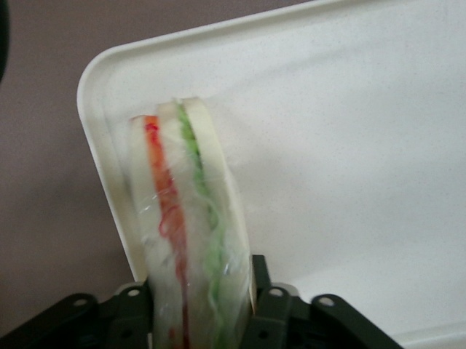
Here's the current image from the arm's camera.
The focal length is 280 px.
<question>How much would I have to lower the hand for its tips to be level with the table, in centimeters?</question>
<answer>The drop is 4.2 centimetres.</answer>
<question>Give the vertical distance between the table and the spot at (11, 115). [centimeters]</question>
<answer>Its height is 0.0 centimetres.</answer>
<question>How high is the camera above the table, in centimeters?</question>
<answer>The camera is at 19.0 centimetres.</answer>
